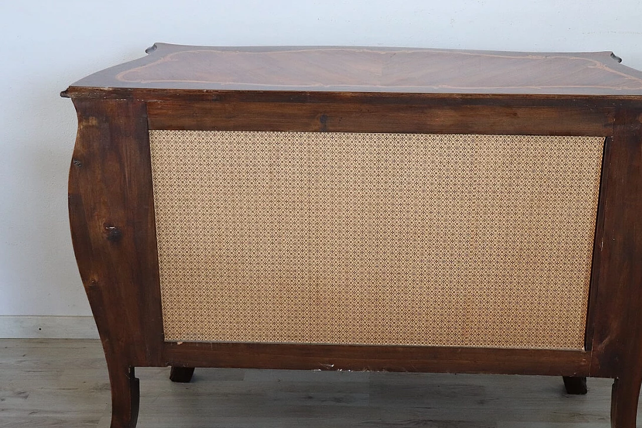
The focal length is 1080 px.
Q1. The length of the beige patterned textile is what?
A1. That's around 0.8 m.

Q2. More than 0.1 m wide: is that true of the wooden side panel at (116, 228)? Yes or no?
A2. Yes

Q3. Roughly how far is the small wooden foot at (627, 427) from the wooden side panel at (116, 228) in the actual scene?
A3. They're about 1.1 m apart.

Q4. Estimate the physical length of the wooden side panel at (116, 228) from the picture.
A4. I make the wooden side panel at (116, 228) about 0.5 m.

